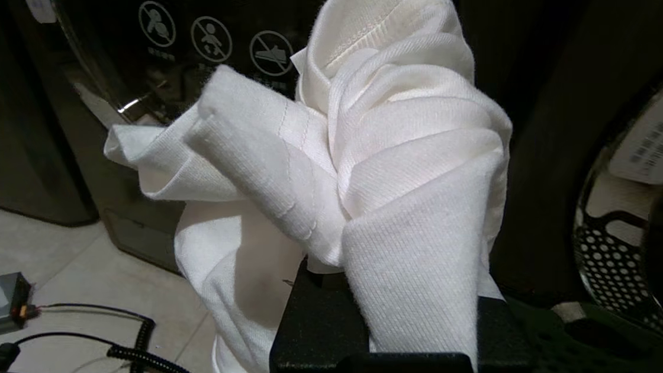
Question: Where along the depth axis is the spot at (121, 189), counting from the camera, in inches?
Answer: 27.3

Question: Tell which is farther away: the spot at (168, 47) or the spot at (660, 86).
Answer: spot at (168, 47)

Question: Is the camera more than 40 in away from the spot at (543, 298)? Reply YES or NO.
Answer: NO.

